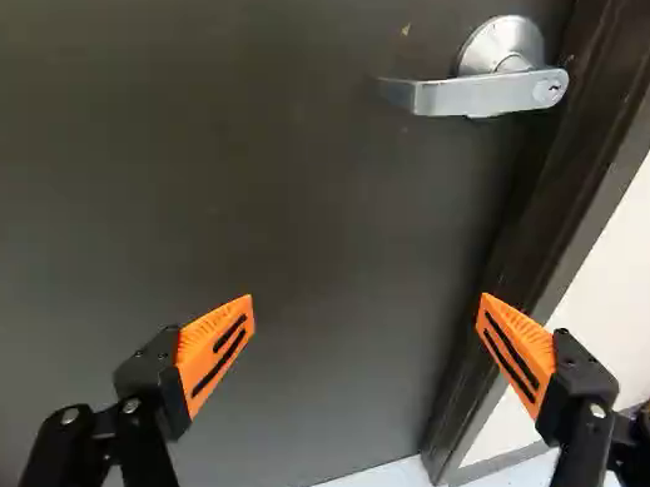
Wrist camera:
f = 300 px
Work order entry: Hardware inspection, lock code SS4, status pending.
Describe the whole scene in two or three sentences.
A dark, closed door with a silver lever handle fills most of the view, with its dark frame and a pale wall on the right. Two orange gripper fingers on black mounts reach in from the lower left and lower right. A bit of light floor shows at the bottom.

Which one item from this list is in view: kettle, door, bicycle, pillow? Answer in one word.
Door

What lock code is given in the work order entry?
SS4

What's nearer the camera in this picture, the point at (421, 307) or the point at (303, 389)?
point at (421, 307)

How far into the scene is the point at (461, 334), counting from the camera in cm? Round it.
51

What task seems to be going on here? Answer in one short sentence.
A gripper seems to be approaching a closed door, probably to open it.

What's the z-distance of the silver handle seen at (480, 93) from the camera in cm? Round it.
20

